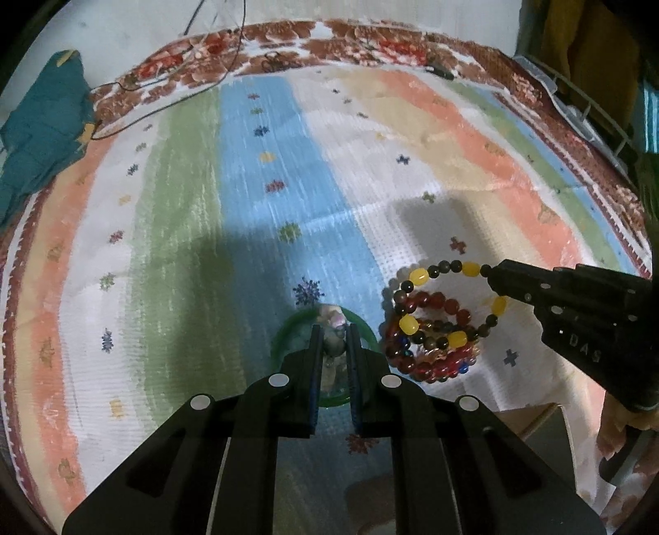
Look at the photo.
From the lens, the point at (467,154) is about 29 cm away.
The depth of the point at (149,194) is 22 cm.
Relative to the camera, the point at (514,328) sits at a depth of 18 cm.
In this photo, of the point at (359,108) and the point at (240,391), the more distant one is the point at (359,108).
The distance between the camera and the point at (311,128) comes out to 28 cm.
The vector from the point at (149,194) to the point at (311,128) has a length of 21 cm.
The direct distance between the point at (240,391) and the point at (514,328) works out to 23 cm.
